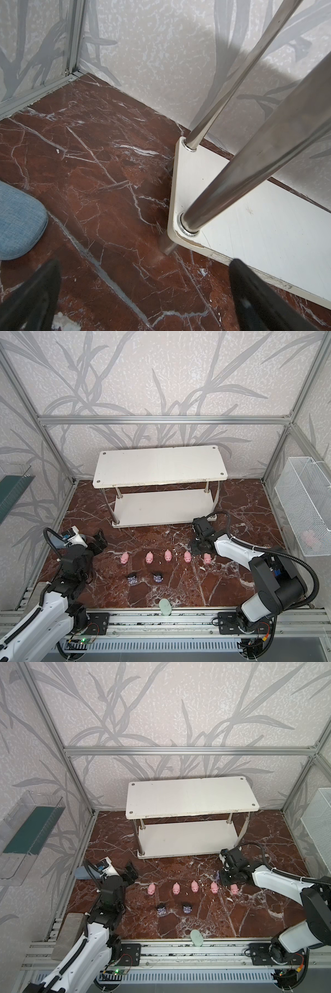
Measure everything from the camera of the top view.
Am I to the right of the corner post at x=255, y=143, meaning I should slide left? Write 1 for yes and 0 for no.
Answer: 0
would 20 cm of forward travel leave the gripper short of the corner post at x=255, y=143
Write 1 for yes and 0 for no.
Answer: 0
